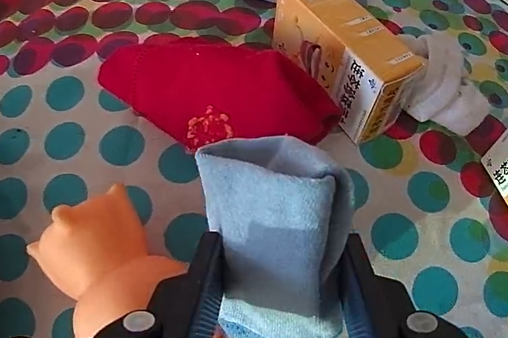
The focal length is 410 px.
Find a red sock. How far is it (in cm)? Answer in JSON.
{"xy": [202, 92], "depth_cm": 17.6}
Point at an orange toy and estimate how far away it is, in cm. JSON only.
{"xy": [93, 255], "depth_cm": 13.0}
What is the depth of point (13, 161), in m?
0.191
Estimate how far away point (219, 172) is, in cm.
10.7
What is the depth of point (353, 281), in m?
0.091
